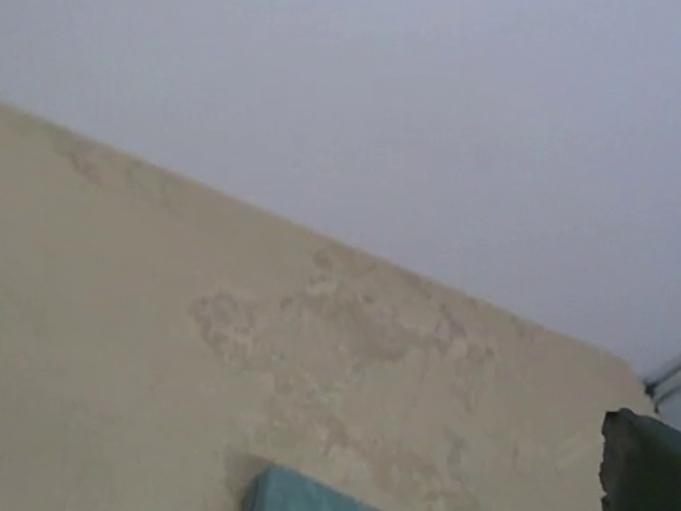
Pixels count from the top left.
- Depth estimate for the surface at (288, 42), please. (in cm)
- That's 63.7 cm.
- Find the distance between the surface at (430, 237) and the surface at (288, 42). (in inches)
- The distance is about 11.8 in.
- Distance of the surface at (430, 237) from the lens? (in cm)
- Approximately 83.0 cm.
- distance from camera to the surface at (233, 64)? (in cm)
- Its depth is about 64.6 cm.
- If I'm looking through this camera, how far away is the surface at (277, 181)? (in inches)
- Maybe 29.5 in.
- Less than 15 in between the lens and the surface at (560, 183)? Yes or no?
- no
